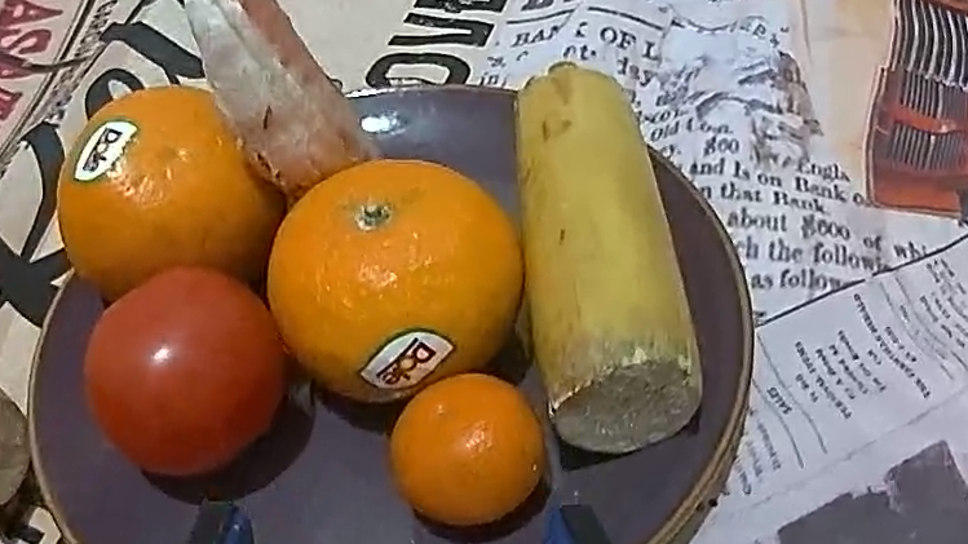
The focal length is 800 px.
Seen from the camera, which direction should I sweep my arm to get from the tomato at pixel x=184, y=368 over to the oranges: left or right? right
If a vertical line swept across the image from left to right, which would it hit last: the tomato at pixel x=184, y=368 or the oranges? the oranges
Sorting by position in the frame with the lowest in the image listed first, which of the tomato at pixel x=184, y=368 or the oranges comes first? the tomato
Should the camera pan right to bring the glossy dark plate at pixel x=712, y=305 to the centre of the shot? yes
